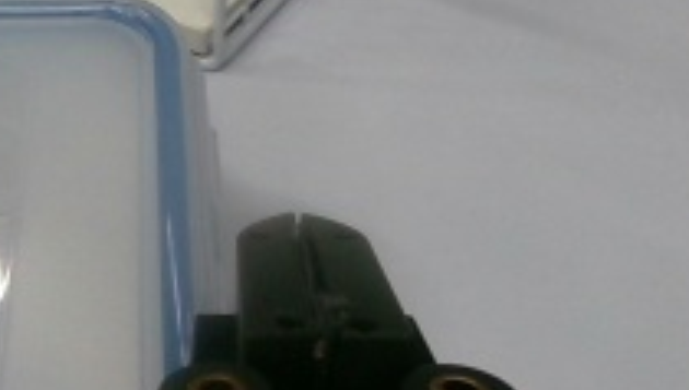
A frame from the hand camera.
From where this photo was taken, how far away is the point at (x=257, y=195)? Round it. -> 8 inches.
What's the distance to the point at (x=90, y=260) from the camera position? Round it. -> 7 inches.
Using depth, how far is the point at (x=598, y=293) from the point at (x=96, y=312)? Round it. -> 5 inches.
What depth would a depth sensor at the camera report for the point at (x=37, y=260)? Round it. -> 7 inches.
Distance of the point at (x=96, y=312) from the lens? Round it. -> 7 inches.
